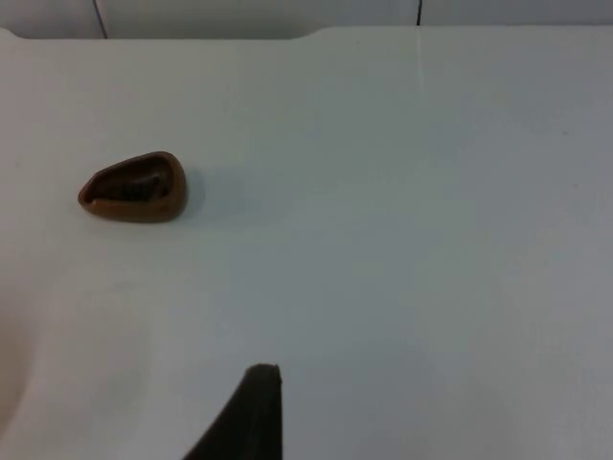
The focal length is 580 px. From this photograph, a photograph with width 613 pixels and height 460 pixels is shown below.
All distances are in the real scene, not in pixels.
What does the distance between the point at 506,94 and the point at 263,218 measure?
304mm

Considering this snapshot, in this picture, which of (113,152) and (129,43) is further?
(129,43)

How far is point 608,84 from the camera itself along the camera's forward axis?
62.9cm

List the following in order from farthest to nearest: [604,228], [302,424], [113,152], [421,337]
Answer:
[113,152]
[604,228]
[421,337]
[302,424]

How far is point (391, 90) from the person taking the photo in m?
0.639

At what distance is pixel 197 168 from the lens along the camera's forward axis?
1.874 feet

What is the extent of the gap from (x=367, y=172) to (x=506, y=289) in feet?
0.567

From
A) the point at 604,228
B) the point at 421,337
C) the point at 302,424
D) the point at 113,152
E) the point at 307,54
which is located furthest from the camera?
the point at 307,54

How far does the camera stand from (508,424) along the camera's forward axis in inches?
15.46

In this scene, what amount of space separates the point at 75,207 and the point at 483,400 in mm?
388

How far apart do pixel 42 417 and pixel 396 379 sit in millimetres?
249

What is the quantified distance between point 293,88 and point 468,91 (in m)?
0.190

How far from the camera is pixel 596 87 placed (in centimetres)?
62.7

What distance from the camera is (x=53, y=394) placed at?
0.422m

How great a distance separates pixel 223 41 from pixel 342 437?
0.513 m

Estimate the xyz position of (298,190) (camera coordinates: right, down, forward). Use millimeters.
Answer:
(-7, -53, 546)

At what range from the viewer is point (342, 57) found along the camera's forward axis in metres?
0.684

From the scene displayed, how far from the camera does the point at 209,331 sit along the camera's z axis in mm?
450

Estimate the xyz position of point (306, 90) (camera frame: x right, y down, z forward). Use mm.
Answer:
(2, -172, 645)

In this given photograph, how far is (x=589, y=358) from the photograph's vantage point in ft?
1.383

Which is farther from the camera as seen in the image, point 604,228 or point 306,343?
point 604,228

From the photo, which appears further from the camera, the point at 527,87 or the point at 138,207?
the point at 527,87

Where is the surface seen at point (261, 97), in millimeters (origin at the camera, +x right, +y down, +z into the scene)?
(-49, -164, 641)
